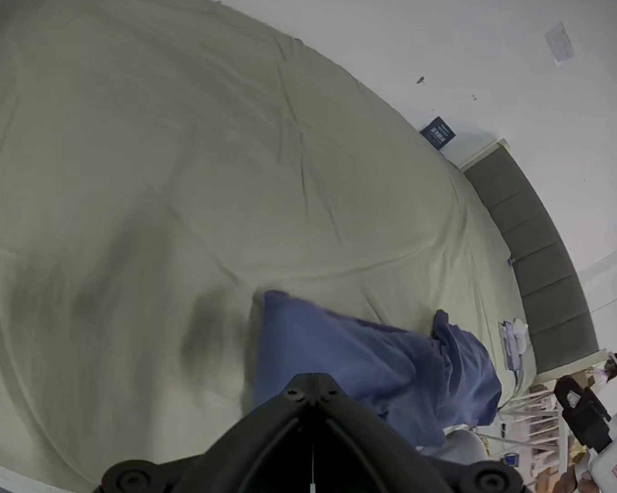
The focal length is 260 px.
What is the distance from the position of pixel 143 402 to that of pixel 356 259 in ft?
0.815

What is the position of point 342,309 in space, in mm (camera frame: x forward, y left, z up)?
(244, -33, -61)

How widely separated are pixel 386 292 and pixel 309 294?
118 mm

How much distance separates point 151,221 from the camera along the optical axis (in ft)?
0.563

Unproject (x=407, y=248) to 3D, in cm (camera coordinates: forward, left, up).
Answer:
(38.9, -15.7, -0.2)

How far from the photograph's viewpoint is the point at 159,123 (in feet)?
0.706

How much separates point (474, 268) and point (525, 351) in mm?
442

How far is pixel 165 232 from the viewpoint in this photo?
0.574ft

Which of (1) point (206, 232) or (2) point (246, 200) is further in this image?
(2) point (246, 200)

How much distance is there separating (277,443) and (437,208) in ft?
2.116

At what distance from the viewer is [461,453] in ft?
0.924

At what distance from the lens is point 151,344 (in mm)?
134

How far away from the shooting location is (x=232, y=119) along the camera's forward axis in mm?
281

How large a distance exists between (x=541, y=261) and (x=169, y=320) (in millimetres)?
1234

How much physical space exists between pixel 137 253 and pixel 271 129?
23.7cm

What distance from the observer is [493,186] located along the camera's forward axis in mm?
1080

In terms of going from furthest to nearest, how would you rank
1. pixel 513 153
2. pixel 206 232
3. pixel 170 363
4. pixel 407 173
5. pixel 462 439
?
pixel 513 153 → pixel 407 173 → pixel 462 439 → pixel 206 232 → pixel 170 363

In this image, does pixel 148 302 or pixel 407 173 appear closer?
pixel 148 302

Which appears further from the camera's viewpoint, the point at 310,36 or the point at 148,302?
the point at 310,36

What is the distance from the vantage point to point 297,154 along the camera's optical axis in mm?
323

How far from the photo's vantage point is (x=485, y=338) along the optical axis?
18.49 inches

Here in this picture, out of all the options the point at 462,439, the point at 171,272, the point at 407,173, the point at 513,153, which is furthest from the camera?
the point at 513,153

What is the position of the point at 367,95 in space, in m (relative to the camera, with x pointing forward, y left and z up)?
(0.778, -0.196, 0.521)
